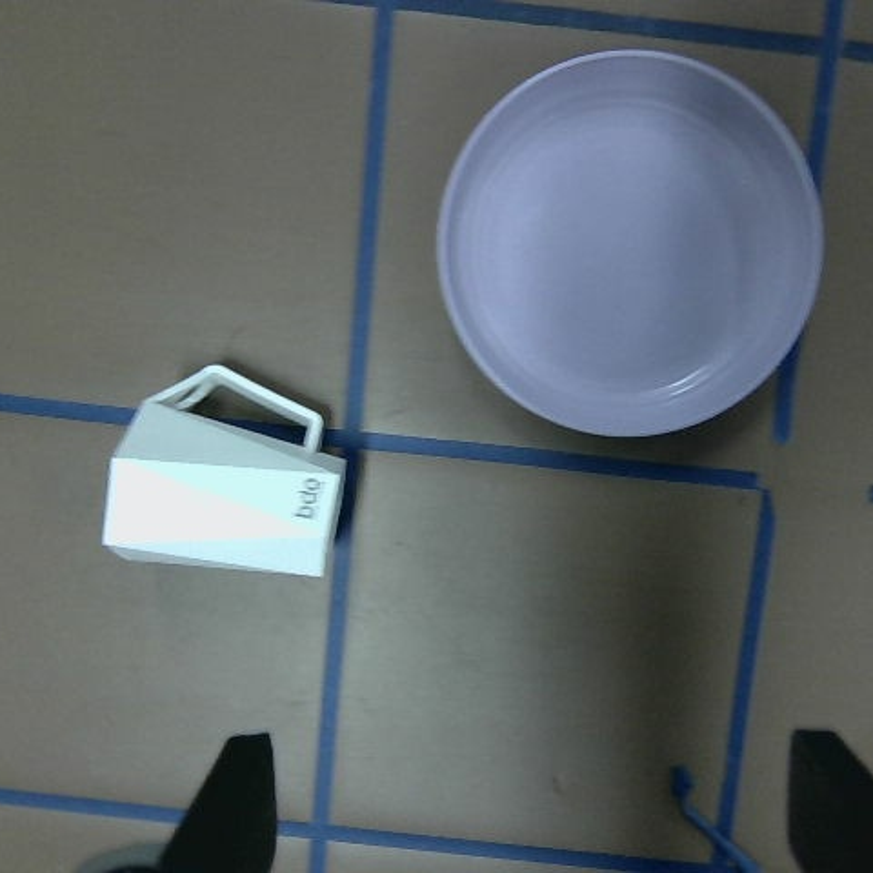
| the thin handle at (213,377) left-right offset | left 6 inches |
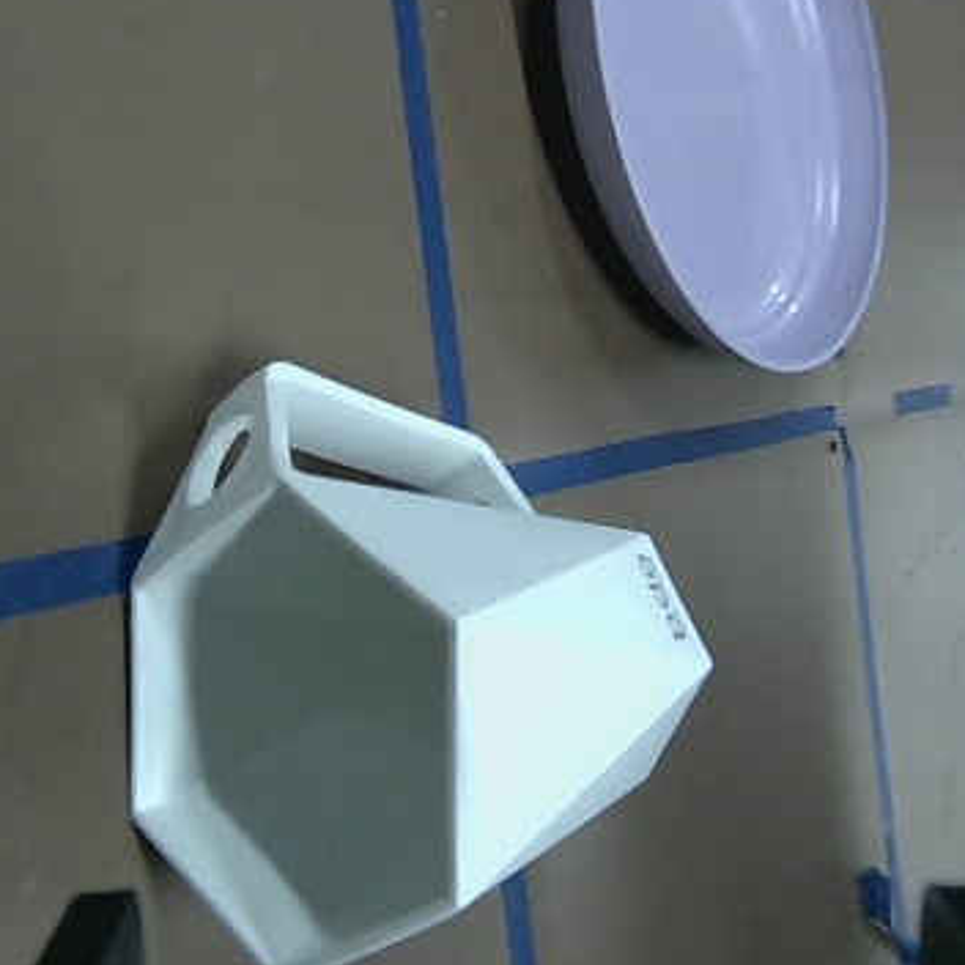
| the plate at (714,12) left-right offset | right 3 inches |
